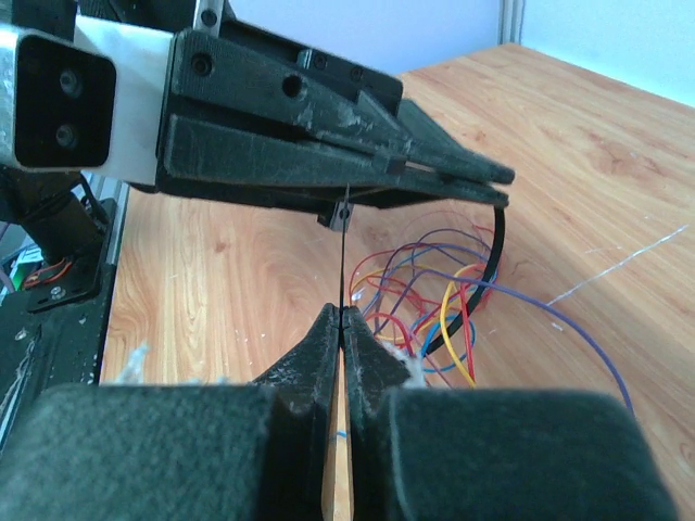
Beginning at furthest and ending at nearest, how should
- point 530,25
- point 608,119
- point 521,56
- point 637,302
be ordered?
point 530,25 > point 521,56 > point 608,119 > point 637,302

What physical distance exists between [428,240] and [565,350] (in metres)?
0.16

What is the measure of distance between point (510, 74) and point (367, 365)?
71.8cm

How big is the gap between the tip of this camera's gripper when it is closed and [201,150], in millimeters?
74

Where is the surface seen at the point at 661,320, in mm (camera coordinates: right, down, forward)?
(230, 45, 303)

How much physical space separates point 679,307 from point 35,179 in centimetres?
57.0

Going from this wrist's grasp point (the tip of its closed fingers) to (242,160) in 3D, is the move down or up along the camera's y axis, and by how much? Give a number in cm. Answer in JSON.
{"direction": "up", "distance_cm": 5.6}

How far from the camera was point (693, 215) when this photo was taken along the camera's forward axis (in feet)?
1.24

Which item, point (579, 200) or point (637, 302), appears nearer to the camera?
point (637, 302)

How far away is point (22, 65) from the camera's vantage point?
4.83 inches

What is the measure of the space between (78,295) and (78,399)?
470 mm

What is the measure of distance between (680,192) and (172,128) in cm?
46.0

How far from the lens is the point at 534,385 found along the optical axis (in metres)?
0.28

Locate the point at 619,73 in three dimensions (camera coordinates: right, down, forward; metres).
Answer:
(0.409, -0.275, 0.621)

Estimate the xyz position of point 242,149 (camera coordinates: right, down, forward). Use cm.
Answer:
(-3.7, -4.0, 15.5)

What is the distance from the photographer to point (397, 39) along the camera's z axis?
76.6cm

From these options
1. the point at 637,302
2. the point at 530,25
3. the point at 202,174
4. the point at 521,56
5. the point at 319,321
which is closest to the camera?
the point at 319,321

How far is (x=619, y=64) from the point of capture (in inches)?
24.31

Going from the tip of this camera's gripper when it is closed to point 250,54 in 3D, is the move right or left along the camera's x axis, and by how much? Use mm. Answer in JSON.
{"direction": "left", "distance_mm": 26}

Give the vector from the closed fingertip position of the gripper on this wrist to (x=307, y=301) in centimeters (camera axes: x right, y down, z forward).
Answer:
(-2.6, 1.9, 22.7)

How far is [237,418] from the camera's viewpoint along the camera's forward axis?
0.03 meters

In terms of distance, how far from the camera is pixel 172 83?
0.481ft

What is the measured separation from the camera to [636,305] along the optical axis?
12.47 inches

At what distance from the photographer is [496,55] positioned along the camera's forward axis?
2.457ft

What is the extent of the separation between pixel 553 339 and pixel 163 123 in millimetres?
288

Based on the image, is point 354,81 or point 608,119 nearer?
point 354,81

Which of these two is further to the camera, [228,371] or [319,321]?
[228,371]
